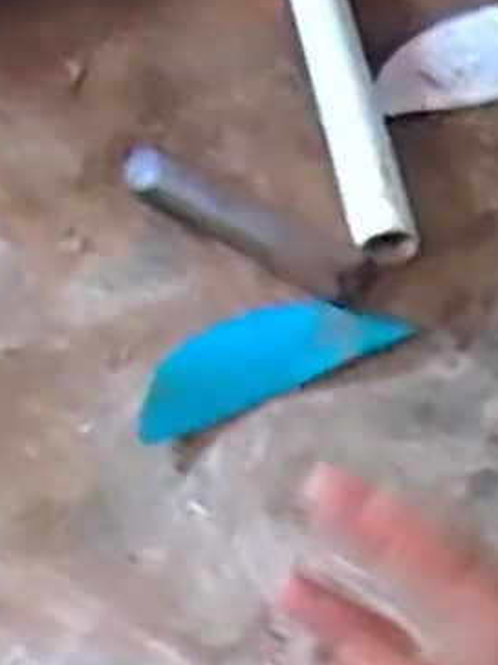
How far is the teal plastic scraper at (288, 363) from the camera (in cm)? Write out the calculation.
Edge pixels: (142, 443), (409, 323)
True size ≈ 11.8 cm
Size in pixels = sqrt((409 - 142)^2 + (443 - 323)^2) = 293 px
Focal length ≈ 1450 px
Distance from the camera = focal length * true size / size in pixels = 1450 * 11.8 / 293 = 58.4 cm
